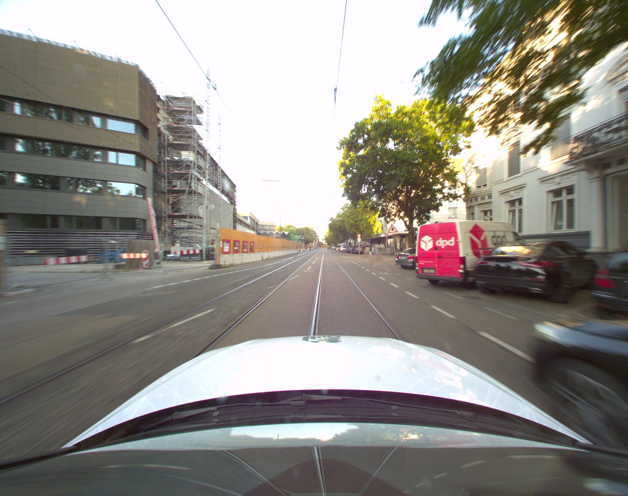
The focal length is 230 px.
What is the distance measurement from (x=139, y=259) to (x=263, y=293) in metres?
13.8

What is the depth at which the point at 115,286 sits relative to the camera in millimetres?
9443

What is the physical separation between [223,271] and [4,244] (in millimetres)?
8181

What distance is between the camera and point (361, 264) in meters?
19.7

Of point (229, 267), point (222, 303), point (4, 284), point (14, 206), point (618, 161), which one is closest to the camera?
point (222, 303)

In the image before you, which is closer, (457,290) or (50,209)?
(457,290)

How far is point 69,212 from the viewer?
70.2 feet

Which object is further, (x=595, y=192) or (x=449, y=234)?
(x=595, y=192)

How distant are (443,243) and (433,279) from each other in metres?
1.47

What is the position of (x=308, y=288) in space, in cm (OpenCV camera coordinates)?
(-34, 146, 827)

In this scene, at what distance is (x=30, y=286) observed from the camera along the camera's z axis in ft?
31.2

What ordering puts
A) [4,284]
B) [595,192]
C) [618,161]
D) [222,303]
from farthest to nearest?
[595,192] → [618,161] → [4,284] → [222,303]

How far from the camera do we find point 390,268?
52.1ft

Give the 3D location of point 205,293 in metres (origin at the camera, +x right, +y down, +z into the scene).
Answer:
(-3.66, 1.51, 7.58)

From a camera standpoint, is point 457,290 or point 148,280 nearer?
point 457,290

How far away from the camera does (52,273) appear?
14052 mm

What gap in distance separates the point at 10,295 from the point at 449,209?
127 feet

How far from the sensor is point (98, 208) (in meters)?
22.3

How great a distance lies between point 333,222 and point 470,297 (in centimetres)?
4574

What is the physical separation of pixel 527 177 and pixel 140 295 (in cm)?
1973

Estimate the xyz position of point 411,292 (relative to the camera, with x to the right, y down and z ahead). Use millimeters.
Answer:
(3080, 1504, 7820)

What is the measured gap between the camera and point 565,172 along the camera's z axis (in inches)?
450

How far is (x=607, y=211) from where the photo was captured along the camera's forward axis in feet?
31.8
